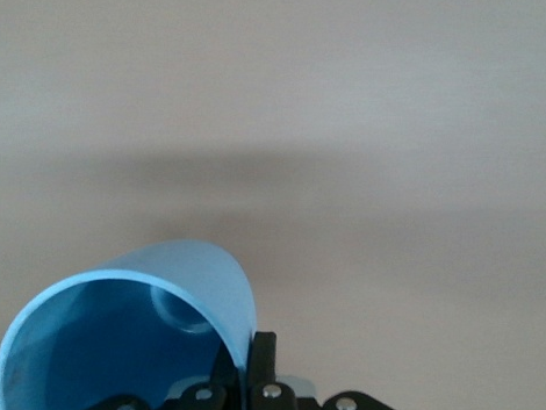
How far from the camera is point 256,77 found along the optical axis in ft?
1.164

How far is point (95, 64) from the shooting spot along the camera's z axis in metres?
0.366

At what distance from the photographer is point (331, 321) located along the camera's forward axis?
383mm

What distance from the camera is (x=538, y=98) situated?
336 millimetres

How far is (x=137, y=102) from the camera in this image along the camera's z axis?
36.8 cm

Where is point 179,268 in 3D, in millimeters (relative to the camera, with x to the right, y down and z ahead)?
(-36, 25, 174)

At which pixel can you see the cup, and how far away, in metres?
[124,353], 0.204 metres

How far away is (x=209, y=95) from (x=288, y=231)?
12.8 cm

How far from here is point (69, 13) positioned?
1.184 feet

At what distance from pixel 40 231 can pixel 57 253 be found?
0.080ft

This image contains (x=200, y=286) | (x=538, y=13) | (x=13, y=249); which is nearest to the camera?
(x=200, y=286)

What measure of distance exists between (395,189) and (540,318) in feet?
0.526

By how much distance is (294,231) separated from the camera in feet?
1.223

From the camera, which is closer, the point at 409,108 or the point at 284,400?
the point at 284,400

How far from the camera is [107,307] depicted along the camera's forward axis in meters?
0.203

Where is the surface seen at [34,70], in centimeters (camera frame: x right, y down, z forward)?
(-19.9, -11.3, 37.2)

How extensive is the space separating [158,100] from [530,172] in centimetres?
30.1

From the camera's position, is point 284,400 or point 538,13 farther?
point 538,13
